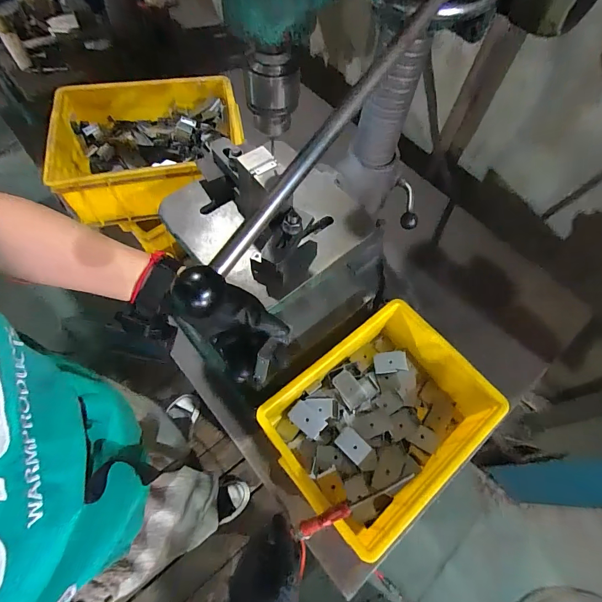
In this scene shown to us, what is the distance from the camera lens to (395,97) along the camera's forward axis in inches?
20.07

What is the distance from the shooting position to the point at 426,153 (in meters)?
1.185

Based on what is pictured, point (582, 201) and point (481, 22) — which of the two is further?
point (582, 201)

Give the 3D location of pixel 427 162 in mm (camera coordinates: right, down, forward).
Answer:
(444, -484, 1266)

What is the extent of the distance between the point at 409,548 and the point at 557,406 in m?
0.709

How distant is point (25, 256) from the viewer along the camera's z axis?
1.186ft

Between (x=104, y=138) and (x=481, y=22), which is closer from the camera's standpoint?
(x=481, y=22)

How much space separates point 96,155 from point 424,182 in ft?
2.623

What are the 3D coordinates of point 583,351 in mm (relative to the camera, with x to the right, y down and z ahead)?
(968, 173, 1244)

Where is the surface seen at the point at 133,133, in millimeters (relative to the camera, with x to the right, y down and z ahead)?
(-341, -341, 744)

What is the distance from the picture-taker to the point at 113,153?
2.445 ft

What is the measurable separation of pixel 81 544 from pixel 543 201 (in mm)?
1321

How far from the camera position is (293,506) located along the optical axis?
63.0cm

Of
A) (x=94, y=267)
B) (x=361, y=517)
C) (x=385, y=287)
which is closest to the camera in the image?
(x=94, y=267)

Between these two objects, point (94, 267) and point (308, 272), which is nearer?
point (94, 267)

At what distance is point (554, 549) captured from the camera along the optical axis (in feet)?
4.025

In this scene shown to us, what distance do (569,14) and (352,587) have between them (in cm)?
84.9

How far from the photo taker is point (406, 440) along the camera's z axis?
0.643m

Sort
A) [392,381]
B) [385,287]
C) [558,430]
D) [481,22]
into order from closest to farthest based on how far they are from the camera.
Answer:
[481,22] → [392,381] → [385,287] → [558,430]

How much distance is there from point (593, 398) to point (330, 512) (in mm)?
1131

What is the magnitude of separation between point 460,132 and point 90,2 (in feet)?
3.900

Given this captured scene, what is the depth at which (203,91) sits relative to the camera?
73.6 cm

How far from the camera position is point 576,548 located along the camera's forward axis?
1.239m
